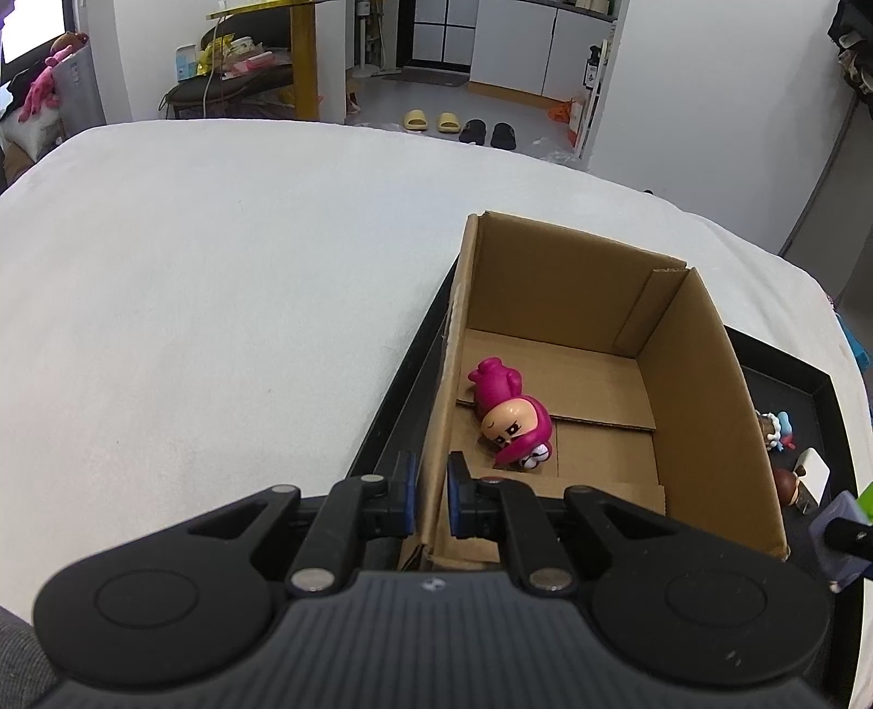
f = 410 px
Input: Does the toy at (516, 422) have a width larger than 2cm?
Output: yes
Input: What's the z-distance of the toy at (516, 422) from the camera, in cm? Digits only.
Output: 21.2
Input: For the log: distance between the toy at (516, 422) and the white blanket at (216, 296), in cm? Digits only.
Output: 26.8
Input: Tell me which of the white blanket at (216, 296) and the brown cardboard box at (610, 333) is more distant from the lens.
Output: white blanket
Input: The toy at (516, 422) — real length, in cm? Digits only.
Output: 6.8
